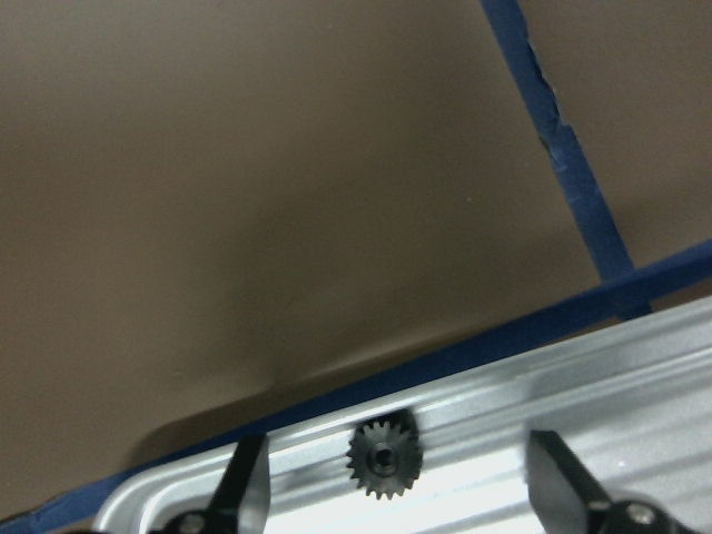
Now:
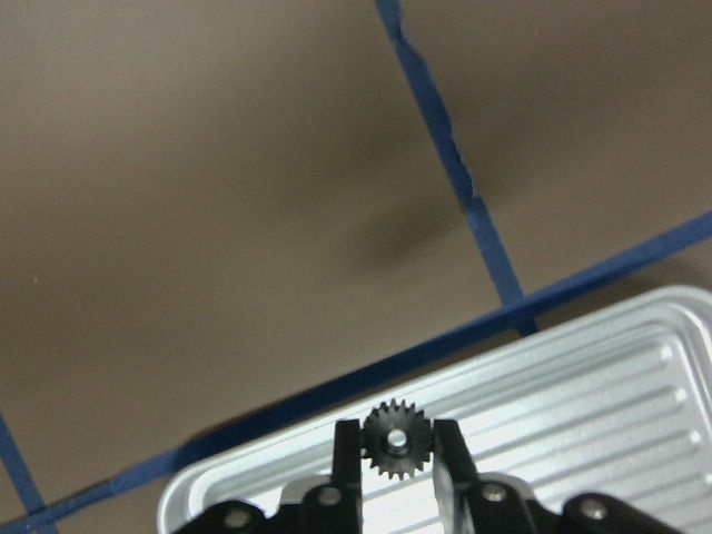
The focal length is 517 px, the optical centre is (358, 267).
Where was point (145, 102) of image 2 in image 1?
out of view
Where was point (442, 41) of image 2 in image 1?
out of view
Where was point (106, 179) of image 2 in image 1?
out of view
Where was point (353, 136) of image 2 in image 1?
out of view
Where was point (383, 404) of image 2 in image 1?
moved
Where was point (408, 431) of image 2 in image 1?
on the gripper
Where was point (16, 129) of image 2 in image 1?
out of view
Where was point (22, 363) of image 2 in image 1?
out of view
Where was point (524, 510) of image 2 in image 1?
on the gripper
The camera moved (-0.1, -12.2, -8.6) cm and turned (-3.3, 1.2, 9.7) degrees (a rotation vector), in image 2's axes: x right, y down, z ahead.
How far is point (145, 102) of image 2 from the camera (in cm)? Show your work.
In image 1: out of view, so can't triangulate
Depth by eye ≈ 24.6 cm
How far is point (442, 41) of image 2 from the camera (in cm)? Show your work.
In image 1: out of view, so can't triangulate
Depth by eye ≈ 23.3 cm
